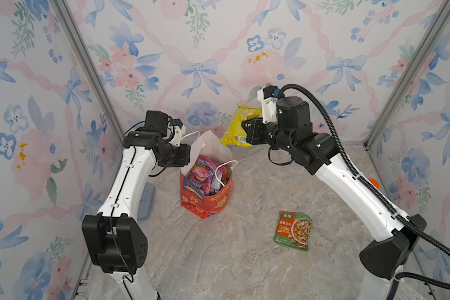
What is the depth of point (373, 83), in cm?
103.2
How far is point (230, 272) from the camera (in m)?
0.85
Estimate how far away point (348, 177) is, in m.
0.50
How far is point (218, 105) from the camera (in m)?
1.11
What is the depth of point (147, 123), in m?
0.67
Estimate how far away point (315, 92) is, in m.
1.06
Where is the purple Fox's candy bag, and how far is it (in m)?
(208, 175), 0.852 m
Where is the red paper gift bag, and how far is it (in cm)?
(206, 183), 84.4 cm
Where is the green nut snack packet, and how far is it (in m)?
(294, 229), 0.942 m
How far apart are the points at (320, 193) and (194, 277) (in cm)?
59.0
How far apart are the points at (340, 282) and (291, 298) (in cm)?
17.4
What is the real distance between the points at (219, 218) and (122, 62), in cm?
68.8
